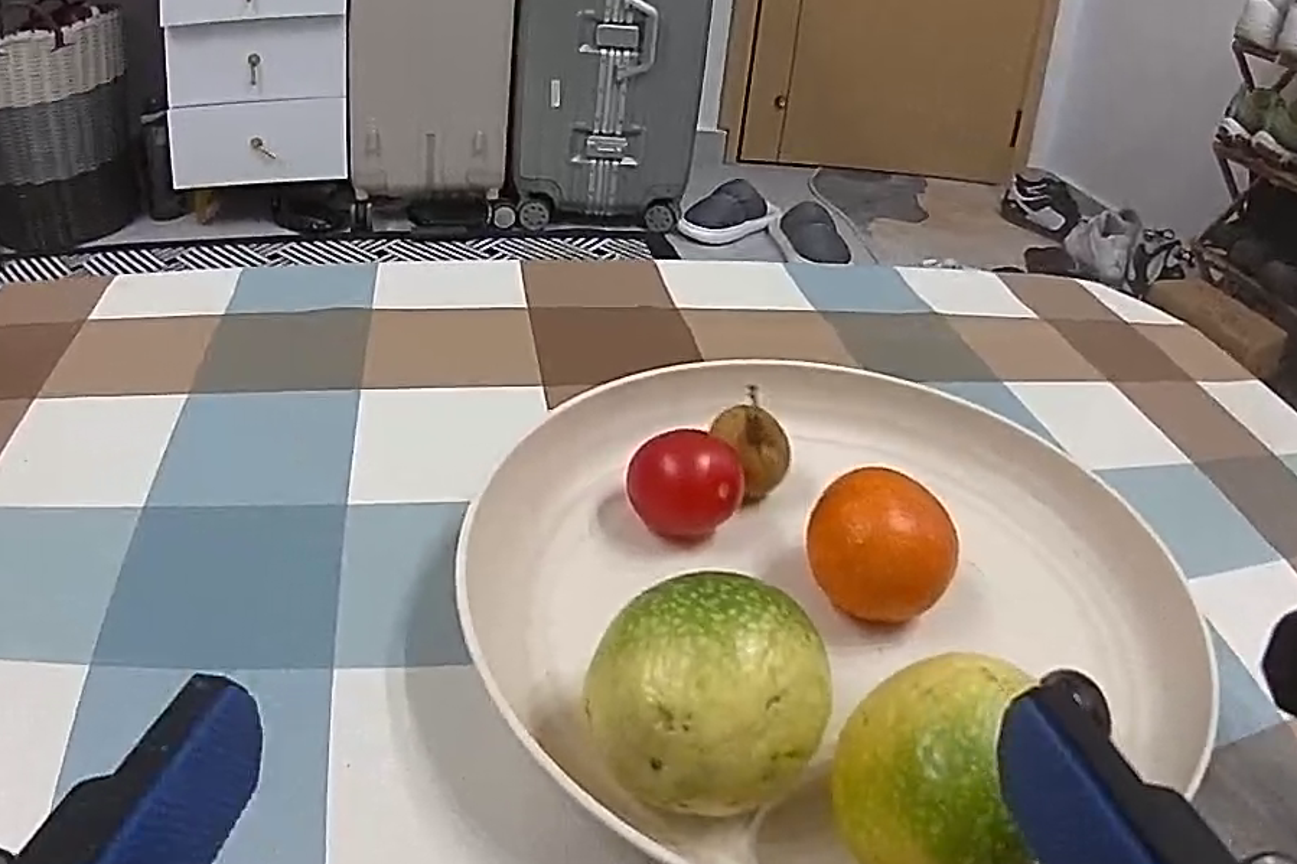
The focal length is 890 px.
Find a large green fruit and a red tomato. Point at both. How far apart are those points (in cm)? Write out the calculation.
Large green fruit: pixel (711, 667), depth ≈ 15.3 cm
Red tomato: pixel (688, 483), depth ≈ 23.8 cm
Offset in the image plane ≈ 2.7 cm
Depth offset = 23.8 − 15.3 = 8.5 cm
Distance = √(offset in the image plane² + depth offset²) = √(2.7² + 8.5²) = 8.9 cm
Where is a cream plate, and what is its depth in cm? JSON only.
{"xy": [1065, 582], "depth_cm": 24.4}
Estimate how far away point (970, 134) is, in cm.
226.1
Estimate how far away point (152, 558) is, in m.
0.225
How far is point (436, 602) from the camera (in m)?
0.226
